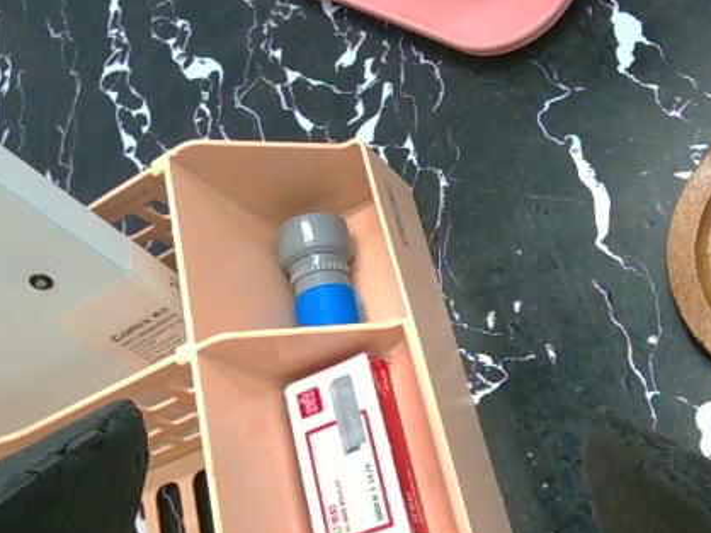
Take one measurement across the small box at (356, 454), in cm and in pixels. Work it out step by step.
Actual size ≈ 4.1 cm
Endpoints: (299, 469), (405, 443)
Size in pixels = sqrt((405 - 299)^2 + (469 - 443)^2) = 109 px
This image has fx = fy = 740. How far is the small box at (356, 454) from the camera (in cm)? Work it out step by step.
Distance from the camera = focal length * actual size / size in pixels = 740 * 4.1 / 109 = 27.8 cm
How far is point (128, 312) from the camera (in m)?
0.273
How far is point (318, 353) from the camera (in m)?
0.271
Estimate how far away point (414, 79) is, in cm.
34.4
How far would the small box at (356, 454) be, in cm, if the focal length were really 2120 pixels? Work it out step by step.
Distance from the camera = focal length * actual size / size in pixels = 2120 * 4.1 / 109 = 79.7 cm
